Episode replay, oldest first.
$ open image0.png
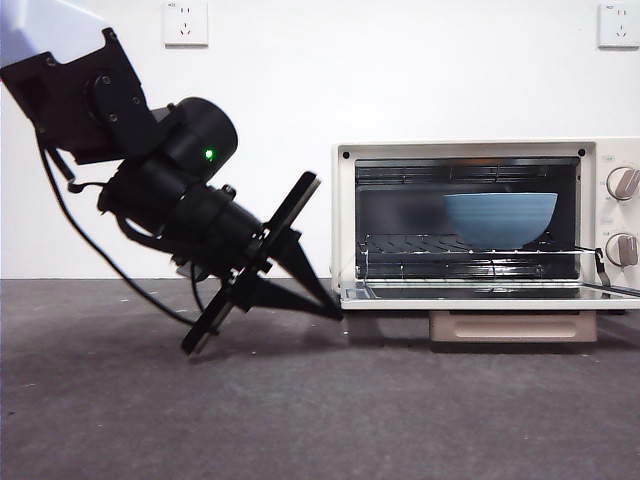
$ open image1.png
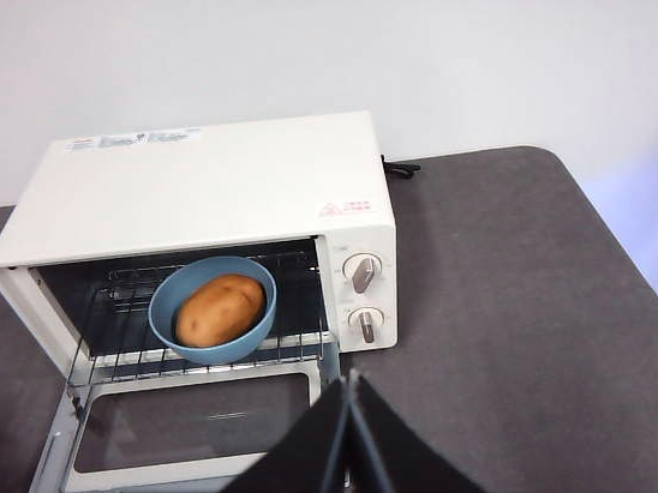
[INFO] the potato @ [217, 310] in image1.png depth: 49.7 centimeters
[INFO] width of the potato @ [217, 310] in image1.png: 5.9 centimeters
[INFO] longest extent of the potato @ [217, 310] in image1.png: 9.1 centimeters
